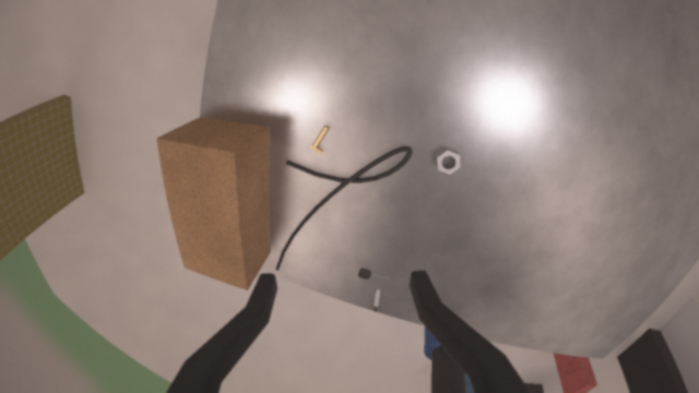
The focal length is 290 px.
left/right shift for the box at (218, 197): left by 0.137 metres
the key at (368, 275) approach depth from the jaw tips: 0.228 metres
tool tip to the nut at (451, 166): 0.223 metres
